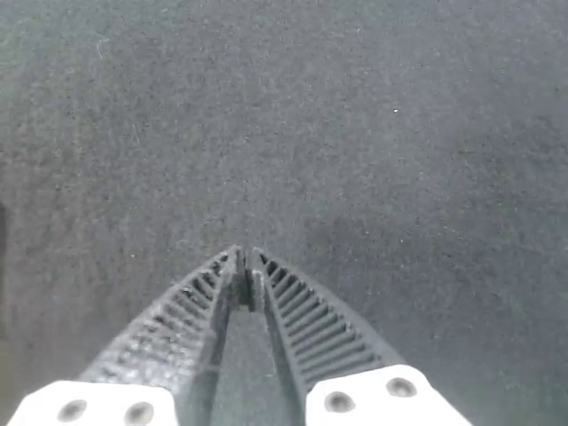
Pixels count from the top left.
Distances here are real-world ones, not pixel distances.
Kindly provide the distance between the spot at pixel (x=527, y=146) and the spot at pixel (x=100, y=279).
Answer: 19.3 centimetres
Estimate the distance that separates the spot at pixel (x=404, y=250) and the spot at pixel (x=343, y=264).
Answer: 2.6 centimetres
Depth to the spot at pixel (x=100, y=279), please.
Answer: 17.0 centimetres
